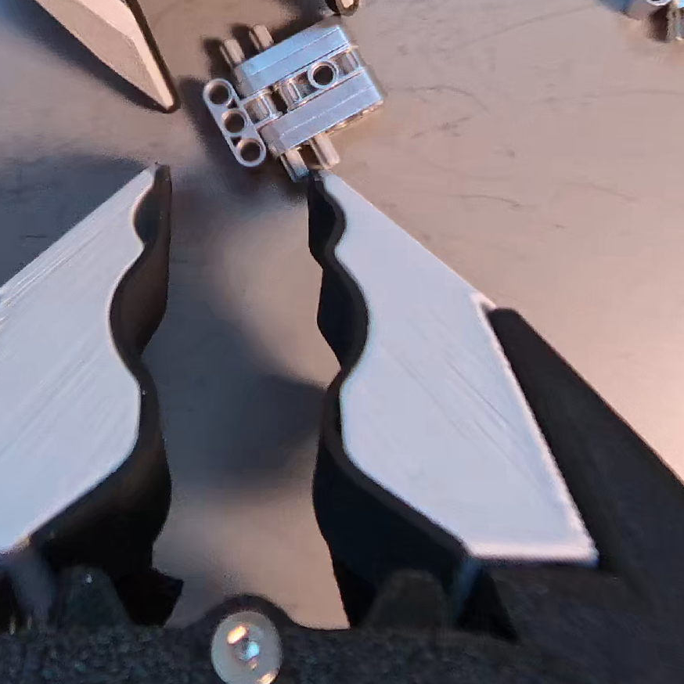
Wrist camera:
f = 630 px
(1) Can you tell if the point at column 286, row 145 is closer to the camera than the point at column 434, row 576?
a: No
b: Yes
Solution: a
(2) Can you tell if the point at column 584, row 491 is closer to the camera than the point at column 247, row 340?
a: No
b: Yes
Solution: b
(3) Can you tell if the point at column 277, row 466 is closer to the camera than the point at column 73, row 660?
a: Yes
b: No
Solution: b
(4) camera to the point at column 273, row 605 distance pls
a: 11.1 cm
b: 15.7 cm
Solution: b
